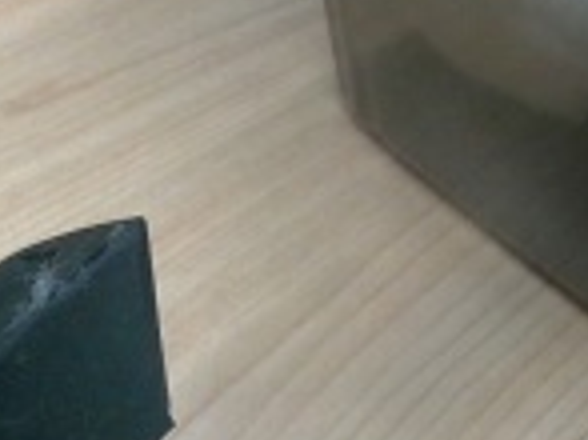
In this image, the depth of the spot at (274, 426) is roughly 0.19 meters.
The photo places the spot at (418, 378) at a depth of 0.20 meters.
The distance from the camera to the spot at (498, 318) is 0.20 meters.
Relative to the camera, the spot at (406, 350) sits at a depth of 0.20 meters.
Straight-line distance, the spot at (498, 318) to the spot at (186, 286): 0.07 meters.
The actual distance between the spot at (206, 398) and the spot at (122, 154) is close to 0.08 meters.
